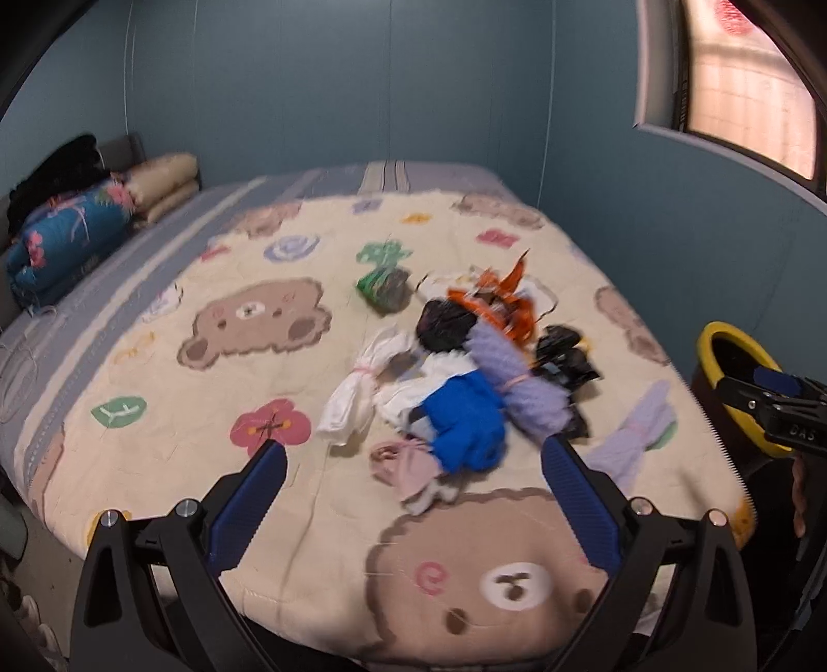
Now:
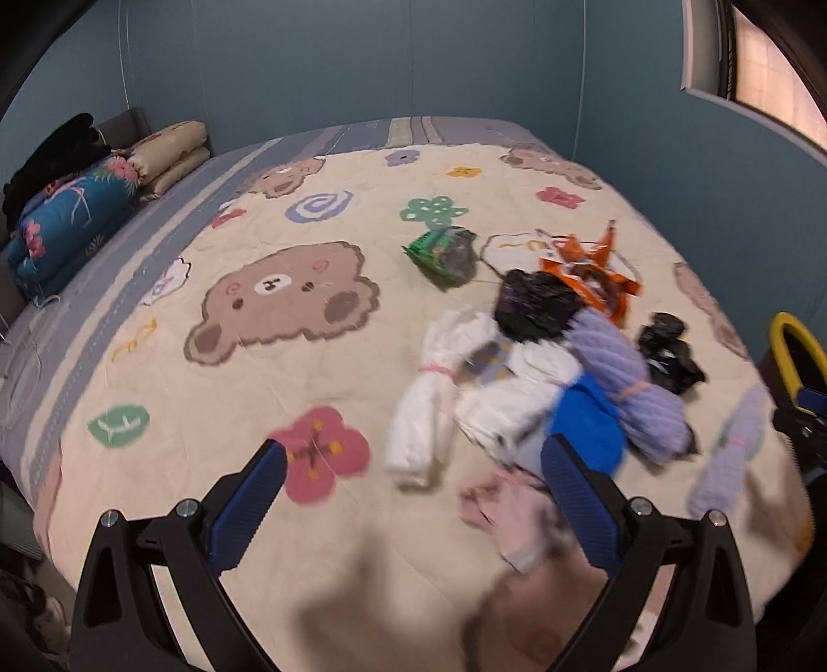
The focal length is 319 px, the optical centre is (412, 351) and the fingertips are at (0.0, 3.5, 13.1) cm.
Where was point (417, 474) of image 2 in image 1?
[338, 439]
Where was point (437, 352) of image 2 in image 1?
[363, 358]
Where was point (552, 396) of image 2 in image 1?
[440, 385]
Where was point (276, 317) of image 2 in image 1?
[251, 335]
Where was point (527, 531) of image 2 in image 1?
[418, 483]
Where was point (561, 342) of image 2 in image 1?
[466, 351]
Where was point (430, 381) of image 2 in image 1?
[356, 377]
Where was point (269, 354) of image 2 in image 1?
[244, 362]
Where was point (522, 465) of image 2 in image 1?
[415, 434]
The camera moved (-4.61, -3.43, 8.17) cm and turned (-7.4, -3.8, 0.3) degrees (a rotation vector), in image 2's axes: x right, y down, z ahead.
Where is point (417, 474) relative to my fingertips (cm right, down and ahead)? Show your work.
Same point in image 1: (338, 439)
Lens distortion: small
With the camera's turn undone = (338, 439) rotated by (7.4, 3.8, -0.3) degrees = (362, 395)
Disparity in y = 395 - 474 = -79 px
Pixels from centre = 395 - 351 = 44 px
Depth = (focal length × move down - pixels from centre × move ahead) / disparity = (319 × (-3.43) - 44 × 8.17) / (-79) = (-1094.17 - 359.48) / (-79) = -1453.65 / (-79) = 18.4 cm
Right of the camera ≈ 0.3 cm
Down from the camera ≈ 7.5 cm
Offset = (right, down, depth) - fingertips = (0.3, 7.5, 18.4) - (0.0, 3.5, 13.1) = (0.3, 4.0, 5.3) cm
Is that point where the fingertips would close? no
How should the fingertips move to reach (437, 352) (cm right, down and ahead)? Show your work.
Same point in image 1: (363, 358)
Lens distortion: small
With the camera's turn undone = (363, 358) rotated by (7.4, 3.8, -0.3) degrees = (384, 317)
Disparity in x = 384 - 437 = -53 px
Pixels from centre = 384 - 412 = -28 px
Depth = (focal length × move right - pixels from centre × move ahead) / disparity = (319 × (-4.61) - (-28) × 8.17) / (-53) = (-1470.59 - (-228.76)) / (-53) = -1241.83 / (-53) = 23.4 cm
Right of the camera = (x - centre x) × depth / focal length = (437 - 412) × 23.4 / 319 = 1.8 cm
Down from the camera = (y - centre y) × depth / focal length = (352 - 351) × 23.4 / 319 = 0.1 cm
Offset = (right, down, depth) - fingertips = (1.8, 0.1, 23.4) - (0.0, 3.5, 13.1) = (1.8, -3.4, 10.3) cm
Is that point where the fingertips would close? no
